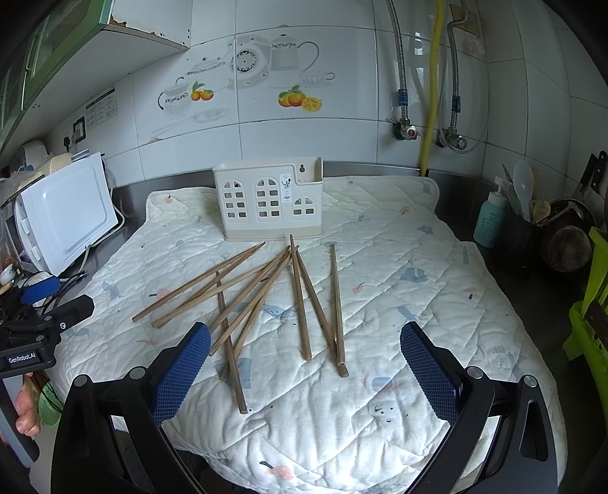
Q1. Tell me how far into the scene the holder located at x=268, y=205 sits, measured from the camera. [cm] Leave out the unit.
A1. 40.1

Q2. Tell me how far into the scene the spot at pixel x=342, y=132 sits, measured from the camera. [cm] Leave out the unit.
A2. 48.5

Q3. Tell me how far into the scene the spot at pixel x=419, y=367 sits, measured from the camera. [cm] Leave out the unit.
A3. 8.2

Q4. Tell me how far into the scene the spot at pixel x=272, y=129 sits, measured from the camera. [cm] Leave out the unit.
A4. 49.0

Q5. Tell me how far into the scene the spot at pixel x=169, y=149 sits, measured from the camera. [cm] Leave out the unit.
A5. 51.4

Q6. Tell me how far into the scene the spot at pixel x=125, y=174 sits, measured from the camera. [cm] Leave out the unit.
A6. 54.9

